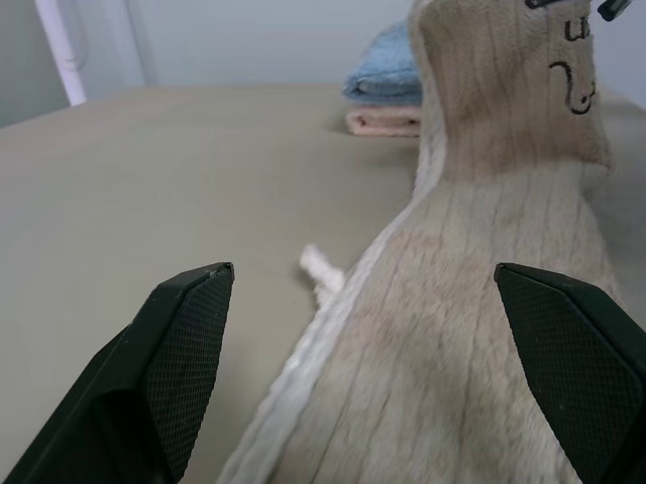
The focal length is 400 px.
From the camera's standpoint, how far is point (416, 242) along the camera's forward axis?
0.20 meters

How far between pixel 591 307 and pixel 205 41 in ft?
2.92

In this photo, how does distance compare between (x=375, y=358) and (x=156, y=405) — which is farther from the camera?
(x=375, y=358)

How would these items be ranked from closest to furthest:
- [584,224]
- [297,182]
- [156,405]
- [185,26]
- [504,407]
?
[156,405]
[504,407]
[584,224]
[297,182]
[185,26]

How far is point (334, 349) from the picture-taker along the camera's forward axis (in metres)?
0.15

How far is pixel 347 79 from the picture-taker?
37.2 cm

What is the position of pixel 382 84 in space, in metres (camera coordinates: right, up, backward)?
(0.054, 0.147, -0.363)

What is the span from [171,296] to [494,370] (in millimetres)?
111

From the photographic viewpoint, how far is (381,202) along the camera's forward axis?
10.08 inches

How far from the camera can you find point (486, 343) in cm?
14.5

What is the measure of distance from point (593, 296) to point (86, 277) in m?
0.23

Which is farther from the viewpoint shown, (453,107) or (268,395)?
(453,107)

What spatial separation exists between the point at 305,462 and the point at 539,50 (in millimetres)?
248

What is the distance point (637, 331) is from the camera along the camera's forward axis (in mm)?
65

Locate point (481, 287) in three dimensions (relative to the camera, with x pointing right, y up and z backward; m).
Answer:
(0.069, -0.019, -0.171)

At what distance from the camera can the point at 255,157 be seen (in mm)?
354

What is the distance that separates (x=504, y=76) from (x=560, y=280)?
0.20m

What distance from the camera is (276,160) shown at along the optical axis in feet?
1.12

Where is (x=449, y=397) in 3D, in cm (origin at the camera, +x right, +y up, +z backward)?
(4.1, -5.1, -12.9)

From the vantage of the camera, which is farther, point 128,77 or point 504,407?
point 128,77

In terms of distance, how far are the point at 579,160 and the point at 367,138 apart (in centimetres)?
17.8

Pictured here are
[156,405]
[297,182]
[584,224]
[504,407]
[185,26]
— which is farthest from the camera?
[185,26]

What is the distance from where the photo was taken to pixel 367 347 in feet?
0.49
